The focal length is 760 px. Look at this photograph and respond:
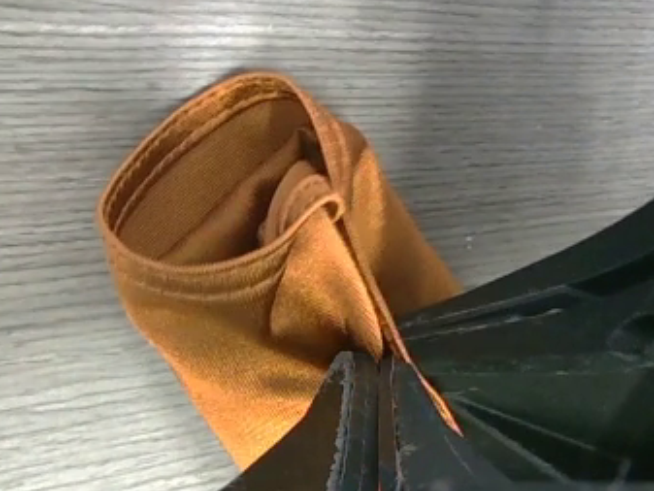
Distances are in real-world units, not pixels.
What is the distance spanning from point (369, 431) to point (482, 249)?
0.111m

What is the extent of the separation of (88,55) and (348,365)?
79 mm

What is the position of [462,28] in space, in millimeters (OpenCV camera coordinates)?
(33, -52, 183)

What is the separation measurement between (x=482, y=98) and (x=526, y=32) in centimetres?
2.0

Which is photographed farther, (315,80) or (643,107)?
(643,107)

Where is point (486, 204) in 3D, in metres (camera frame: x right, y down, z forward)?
(0.043, -0.011, 0.201)

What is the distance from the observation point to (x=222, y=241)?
158 mm

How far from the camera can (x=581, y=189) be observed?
0.212m

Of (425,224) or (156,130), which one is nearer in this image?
(156,130)

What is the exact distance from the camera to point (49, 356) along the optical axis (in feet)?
0.554

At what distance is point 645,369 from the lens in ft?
0.426

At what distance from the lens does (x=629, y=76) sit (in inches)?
8.15

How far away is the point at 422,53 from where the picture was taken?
0.595ft

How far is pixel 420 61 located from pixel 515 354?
0.257 feet

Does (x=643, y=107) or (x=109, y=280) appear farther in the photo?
(x=643, y=107)

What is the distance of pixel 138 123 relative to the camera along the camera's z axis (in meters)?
0.162

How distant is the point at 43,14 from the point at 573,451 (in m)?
0.133

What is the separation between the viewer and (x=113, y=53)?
6.14 inches

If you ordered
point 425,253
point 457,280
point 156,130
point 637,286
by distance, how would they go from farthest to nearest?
point 457,280 > point 425,253 > point 156,130 > point 637,286

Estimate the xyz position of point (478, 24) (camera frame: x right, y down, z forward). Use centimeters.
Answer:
(3.7, -5.4, 18.5)

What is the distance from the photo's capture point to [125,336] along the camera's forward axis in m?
0.174

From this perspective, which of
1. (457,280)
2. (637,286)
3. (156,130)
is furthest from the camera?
(457,280)

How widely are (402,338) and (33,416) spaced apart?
8.3 centimetres
